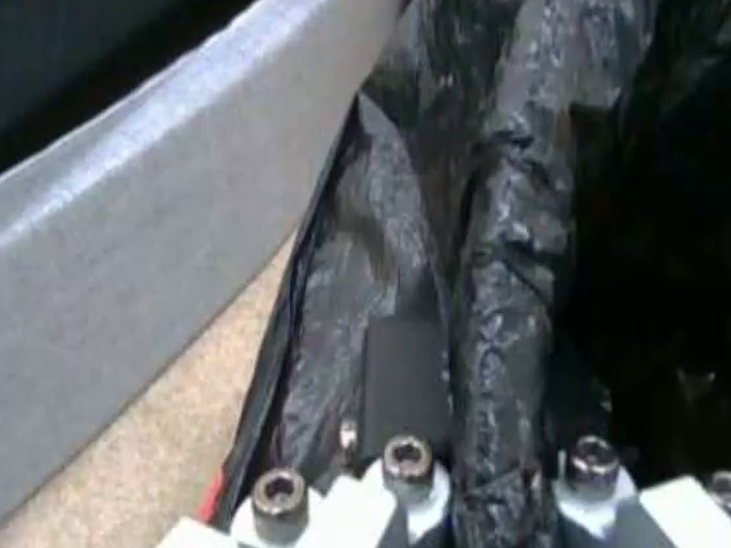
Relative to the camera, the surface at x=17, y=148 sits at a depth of 17.3 inches.
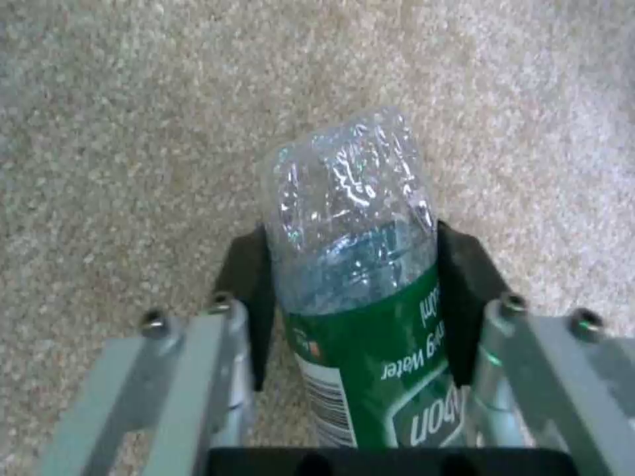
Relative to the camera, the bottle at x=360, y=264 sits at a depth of 3.9 inches.
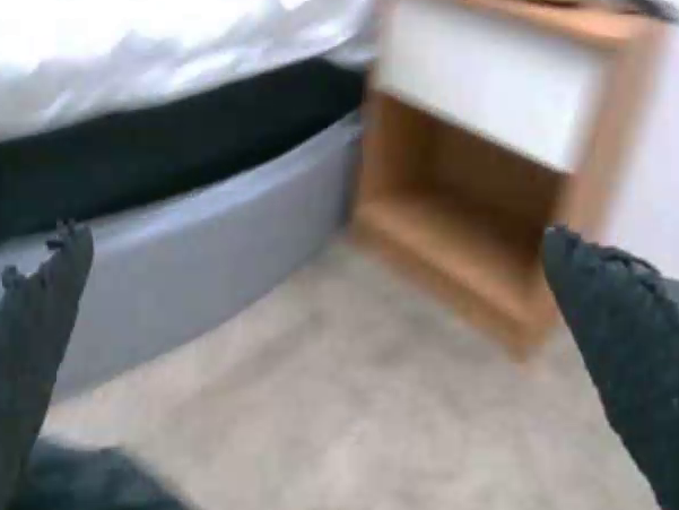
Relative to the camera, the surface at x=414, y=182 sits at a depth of 50.0 inches.
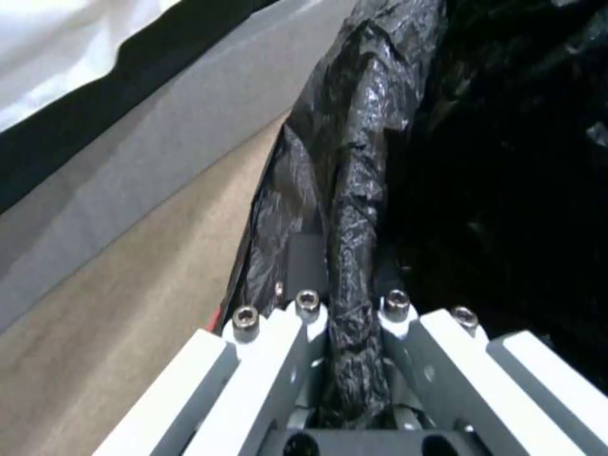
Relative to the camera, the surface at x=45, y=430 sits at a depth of 15.1 inches.
